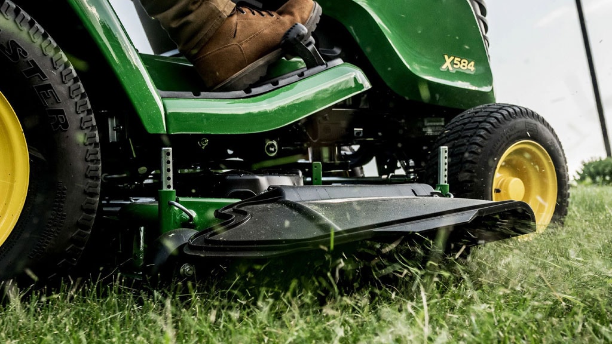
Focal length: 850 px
In the depth comparison of the black rubber tire seen at (490, 146) and the surface at (201, 269), the closer one is the surface at (201, 269).
In the depth comparison of the yellow wheel rim seen at (528, 179) and the black mulching deck shield seen at (351, 218), the closer one is the black mulching deck shield.
In the depth comparison of the surface at (440, 98) and the green tractor body panel seen at (265, 105), the closer one is the green tractor body panel seen at (265, 105).
distance from the yellow wheel rim seen at (528, 179) to the green tractor body panel seen at (265, 105) is roughly 1.03 metres
Measured from the camera, the surface at (491, 125) is 2.49 metres away.
Looking through the camera, the surface at (472, 139) is about 2.47 metres away.
The black mulching deck shield seen at (351, 218) and the black rubber tire seen at (490, 146) sit about 0.80 metres from each other.
